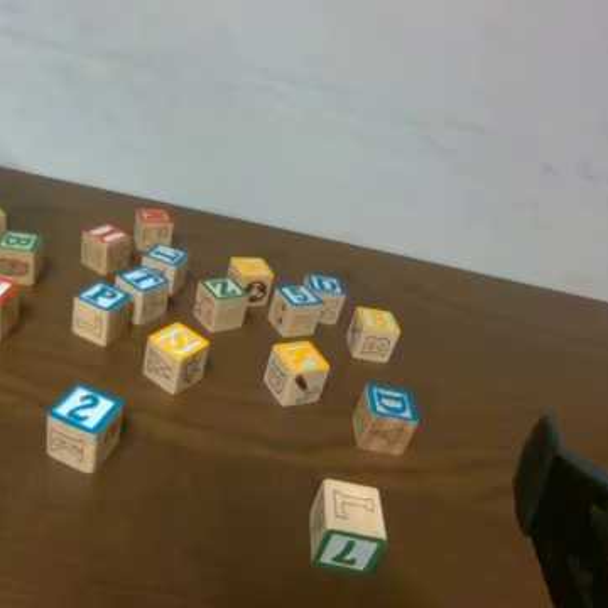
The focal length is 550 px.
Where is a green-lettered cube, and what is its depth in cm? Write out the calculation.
Position in the image: (348, 534)
Opposite edges: (341, 568), (355, 485)
Span in the image = √((355 − 341)² + (568 − 485)²) = 84 px
True span ≈ 4.1 cm
Depth = focal length × true span ÷ span in the image = 550 × 4.1 ÷ 84 = 26.8 cm
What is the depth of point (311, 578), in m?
0.267
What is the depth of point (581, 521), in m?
0.079
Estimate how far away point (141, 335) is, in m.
0.401
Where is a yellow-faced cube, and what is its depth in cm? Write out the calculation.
Position in the image: (176, 355)
Opposite edges: (157, 384), (193, 331)
Span in the image = √((193 − 157)² + (384 − 331)²) = 64 px
True span ≈ 4.2 cm
Depth = focal length × true span ÷ span in the image = 550 × 4.2 ÷ 64 = 36.1 cm
